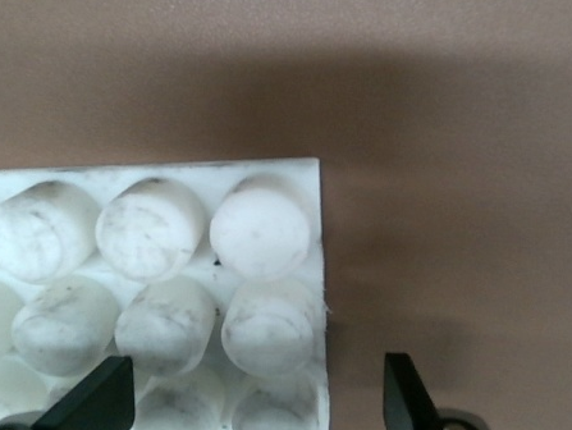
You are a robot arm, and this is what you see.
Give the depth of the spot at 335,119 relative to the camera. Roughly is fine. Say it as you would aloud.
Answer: one hundred forty millimetres
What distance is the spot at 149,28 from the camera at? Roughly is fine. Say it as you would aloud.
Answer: one hundred thirty-five millimetres
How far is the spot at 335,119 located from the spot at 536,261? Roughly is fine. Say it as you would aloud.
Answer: seventy-five millimetres
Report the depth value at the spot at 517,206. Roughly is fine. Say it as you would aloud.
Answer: one hundred forty-four millimetres
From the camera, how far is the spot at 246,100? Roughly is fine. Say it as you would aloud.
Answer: one hundred forty millimetres
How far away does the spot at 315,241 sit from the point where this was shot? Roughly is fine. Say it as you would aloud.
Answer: one hundred forty-seven millimetres
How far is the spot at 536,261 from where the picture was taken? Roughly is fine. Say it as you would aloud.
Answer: one hundred fifty millimetres
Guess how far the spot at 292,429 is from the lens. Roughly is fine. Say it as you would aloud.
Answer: one hundred fifty millimetres
